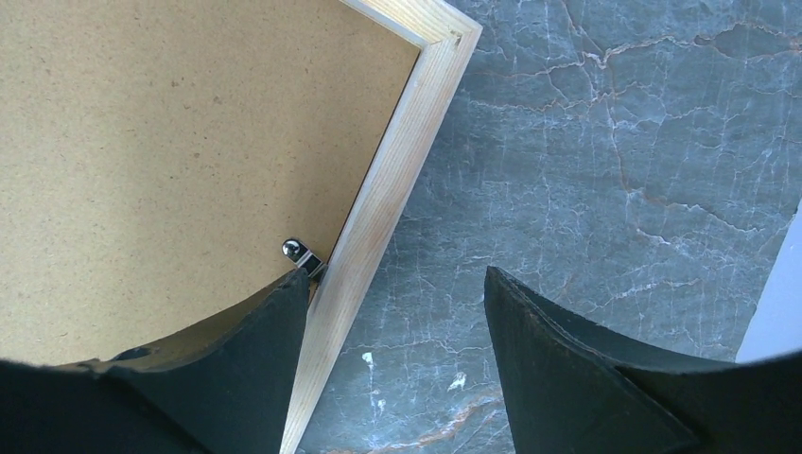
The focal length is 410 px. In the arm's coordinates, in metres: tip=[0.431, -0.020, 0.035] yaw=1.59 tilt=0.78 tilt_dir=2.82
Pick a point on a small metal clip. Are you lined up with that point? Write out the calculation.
Small metal clip: pixel (296, 251)
Spot straight below the gripper: (378, 260)
Gap right in the image ≈ -0.033 m
Gap up in the image ≈ 0.007 m
Image right, in the arm's axes = (cos(yaw), sin(yaw)) = (cos(1.59), sin(1.59)) = (-0.019, 1.000)
Image up, in the arm's axes = (-sin(yaw), cos(yaw)) = (-1.000, -0.019)
Move = gap right × image right + gap up × image up = -0.033 × (-0.019, 1.000) + 0.007 × (-1.000, -0.019) = (-0.006, -0.033) m
Target = tip + move = (0.431, -0.020) + (-0.006, -0.033) = (0.425, -0.053) m
Length of the move = √((-0.006)² + (-0.033)²) = 0.034 m
Lined up (within 0.02 m)? 0.034 ≥ 0.02, so no
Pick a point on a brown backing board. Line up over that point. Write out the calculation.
Brown backing board: pixel (196, 113)
Spot straight below the gripper: (378, 260)
Gap right in the image ≈ -0.066 m
Gap up in the image ≈ 0.058 m
Image right, in the arm's axes = (cos(yaw), sin(yaw)) = (cos(1.59), sin(1.59)) = (-0.019, 1.000)
Image up, in the arm's axes = (-sin(yaw), cos(yaw)) = (-1.000, -0.019)
Move = gap right × image right + gap up × image up = -0.066 × (-0.019, 1.000) + 0.058 × (-1.000, -0.019) = (-0.057, -0.067) m
Target = tip + move = (0.431, -0.020) + (-0.057, -0.067) = (0.374, -0.087) m
Length of the move = √((-0.057)² + (-0.067)²) = 0.088 m
Lined up before moving (within 0.02 m)? 0.088 ≥ 0.02, so no
